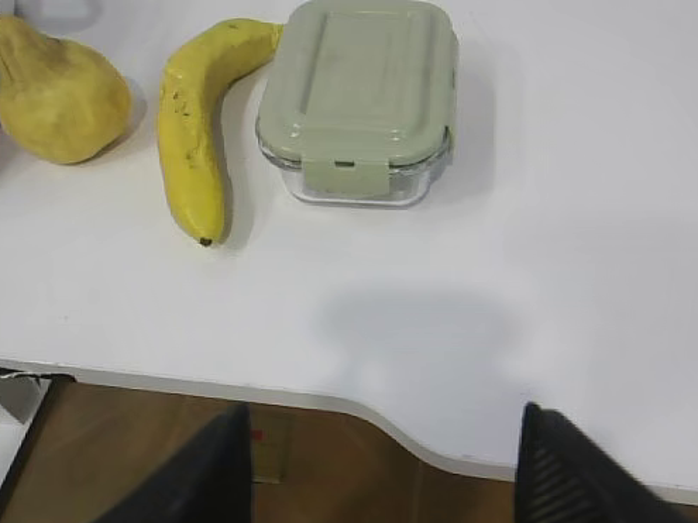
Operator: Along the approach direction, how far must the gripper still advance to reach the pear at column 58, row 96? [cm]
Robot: 31 cm
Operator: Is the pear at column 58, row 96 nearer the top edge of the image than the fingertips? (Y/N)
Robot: Y
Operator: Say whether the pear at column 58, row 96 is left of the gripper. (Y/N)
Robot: Y
